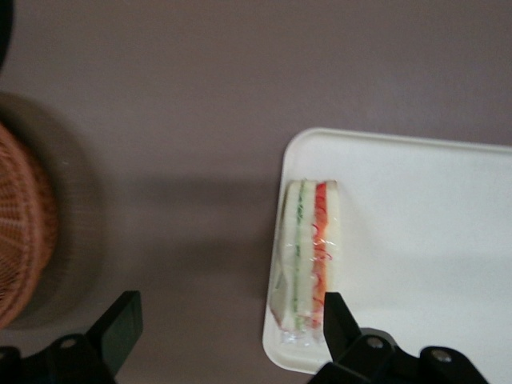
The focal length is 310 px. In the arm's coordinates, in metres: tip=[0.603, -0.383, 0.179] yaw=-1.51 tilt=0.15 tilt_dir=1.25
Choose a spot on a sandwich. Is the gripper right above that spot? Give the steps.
Sandwich: pixel (310, 254)
Where the gripper would land: (268, 226)
Error right in the image ≈ 0.043 m
Error up in the image ≈ -0.012 m
Image right, in the arm's axes = (cos(yaw), sin(yaw)) = (cos(-1.51), sin(-1.51)) = (0.061, -0.998)
Image up, in the arm's axes = (-sin(yaw), cos(yaw)) = (0.998, 0.061)
Move = error right × image right + error up × image up = 0.043 × (0.061, -0.998) + (-0.012) × (0.998, 0.061) = (-0.009, -0.044) m
New position = tip + move = (0.603, -0.383) + (-0.009, -0.044) = (0.594, -0.427) m
Distance to move = √((-0.009)² + (-0.044)²) = 0.045 m
Lined up (within 0.02 m)? 0.045 ≥ 0.02, so no
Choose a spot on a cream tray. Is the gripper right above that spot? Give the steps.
Cream tray: pixel (431, 233)
Where the gripper would land: (268, 226)
Error right in the image ≈ 0.168 m
Error up in the image ≈ -0.005 m
Image right, in the arm's axes = (cos(yaw), sin(yaw)) = (cos(-1.51), sin(-1.51)) = (0.061, -0.998)
Image up, in the arm's axes = (-sin(yaw), cos(yaw)) = (0.998, 0.061)
Move = error right × image right + error up × image up = 0.168 × (0.061, -0.998) + (-0.005) × (0.998, 0.061) = (0.005, -0.168) m
New position = tip + move = (0.603, -0.383) + (0.005, -0.168) = (0.608, -0.551) m
Distance to move = √(0.005² + (-0.168)²) = 0.168 m
Lined up (within 0.02 m)? 0.168 ≥ 0.02, so no
